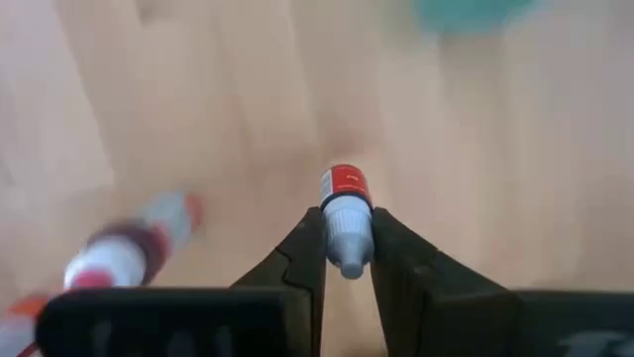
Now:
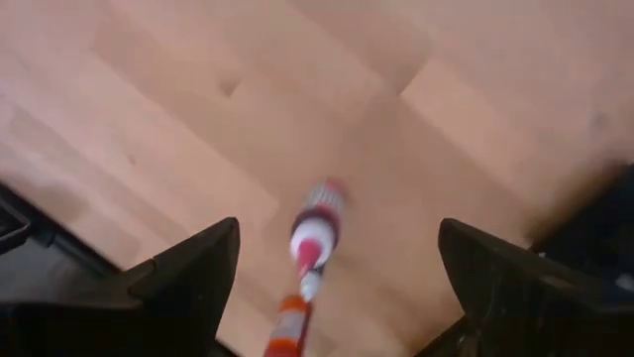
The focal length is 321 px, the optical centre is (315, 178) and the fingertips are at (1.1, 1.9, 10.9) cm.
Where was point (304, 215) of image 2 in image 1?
[121, 229]
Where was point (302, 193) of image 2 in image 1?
[150, 191]
